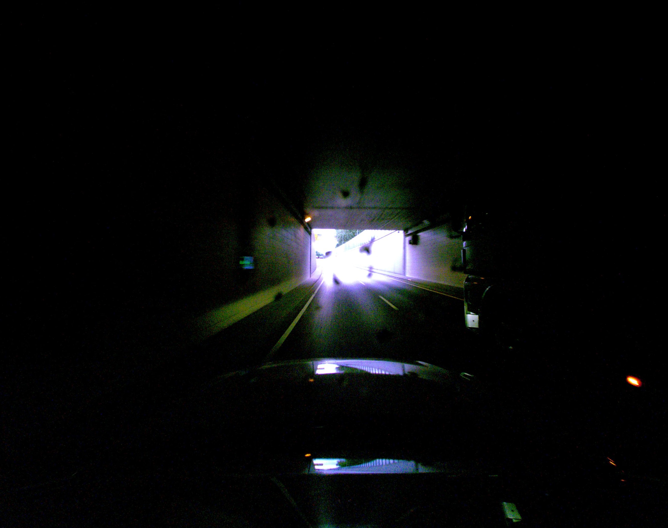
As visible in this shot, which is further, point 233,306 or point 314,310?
point 314,310

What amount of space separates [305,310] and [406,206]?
8979 mm

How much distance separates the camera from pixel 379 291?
13.0 meters

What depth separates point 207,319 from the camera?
4537 mm

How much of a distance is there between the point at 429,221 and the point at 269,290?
43.1ft

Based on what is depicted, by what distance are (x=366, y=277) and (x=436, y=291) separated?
40.3ft

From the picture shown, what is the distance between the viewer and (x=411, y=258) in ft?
71.6

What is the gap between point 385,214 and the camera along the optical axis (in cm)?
1638

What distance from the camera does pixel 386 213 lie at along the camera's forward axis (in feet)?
53.0

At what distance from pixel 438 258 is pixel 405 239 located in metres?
7.60

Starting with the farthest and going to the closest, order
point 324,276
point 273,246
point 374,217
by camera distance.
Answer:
point 324,276
point 374,217
point 273,246

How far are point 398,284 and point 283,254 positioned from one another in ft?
29.3

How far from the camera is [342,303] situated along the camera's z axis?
9415mm

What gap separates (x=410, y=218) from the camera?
17969 mm

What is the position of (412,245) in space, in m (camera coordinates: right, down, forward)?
(6.29, -1.46, 21.32)

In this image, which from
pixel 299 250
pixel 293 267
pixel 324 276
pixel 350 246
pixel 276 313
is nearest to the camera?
pixel 276 313

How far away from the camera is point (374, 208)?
47.8 feet

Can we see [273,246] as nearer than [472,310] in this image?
No

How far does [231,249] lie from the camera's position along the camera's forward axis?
18.2ft

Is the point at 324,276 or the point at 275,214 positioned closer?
the point at 275,214

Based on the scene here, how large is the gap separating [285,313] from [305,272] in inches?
440

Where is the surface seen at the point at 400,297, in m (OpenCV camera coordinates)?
(2.65, 1.50, 10.74)

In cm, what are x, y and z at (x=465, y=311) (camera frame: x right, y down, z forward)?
(243, 92, 482)
